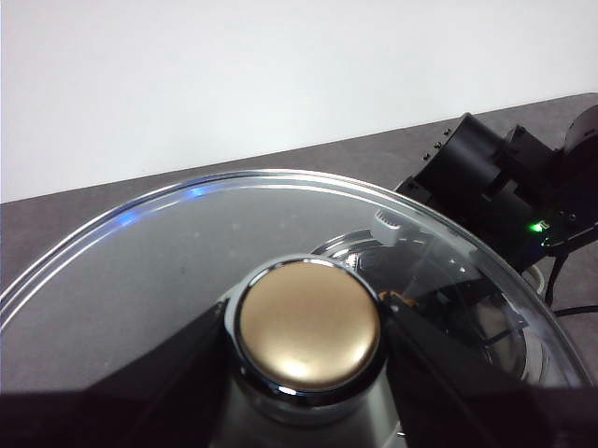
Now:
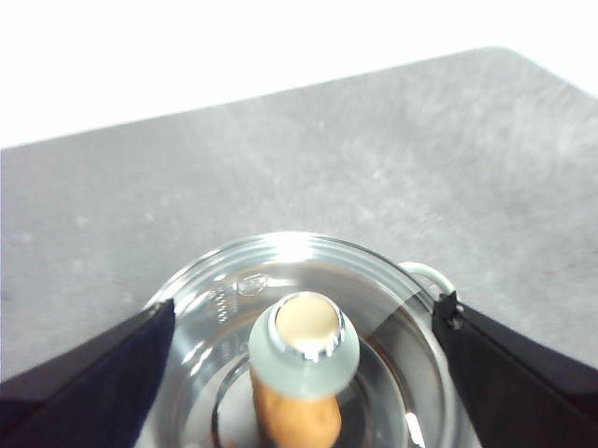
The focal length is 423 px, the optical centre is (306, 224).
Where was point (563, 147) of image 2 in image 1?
out of view
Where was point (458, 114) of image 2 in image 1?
hidden
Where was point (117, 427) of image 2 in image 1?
on the gripper
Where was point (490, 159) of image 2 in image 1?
hidden
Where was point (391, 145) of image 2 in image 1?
hidden
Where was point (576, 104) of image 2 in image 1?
out of view
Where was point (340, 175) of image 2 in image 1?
hidden
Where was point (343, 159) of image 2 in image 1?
hidden
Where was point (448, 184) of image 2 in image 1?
hidden
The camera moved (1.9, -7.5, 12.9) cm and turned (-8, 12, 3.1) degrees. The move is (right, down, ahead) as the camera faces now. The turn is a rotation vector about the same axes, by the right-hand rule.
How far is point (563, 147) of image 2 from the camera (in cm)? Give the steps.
Match in image 1: out of view, so can't triangulate
Depth by eye: about 72.3 cm
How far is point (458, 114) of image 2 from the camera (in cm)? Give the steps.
Match in image 1: hidden, so can't triangulate
Depth by eye: about 77.3 cm
